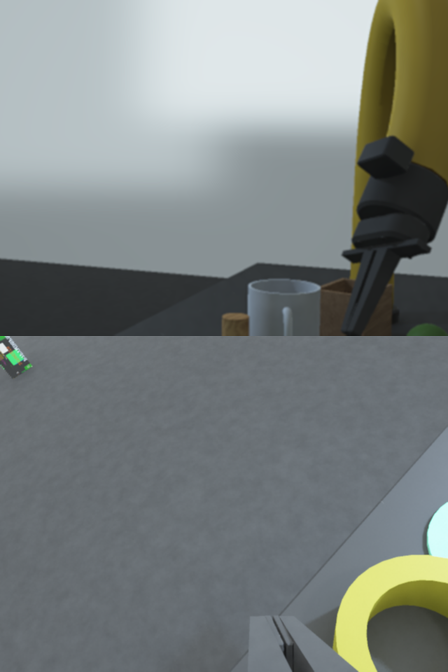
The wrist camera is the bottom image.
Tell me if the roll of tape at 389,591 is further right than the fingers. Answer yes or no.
Yes.
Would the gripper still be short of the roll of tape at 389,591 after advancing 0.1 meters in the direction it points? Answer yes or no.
No.
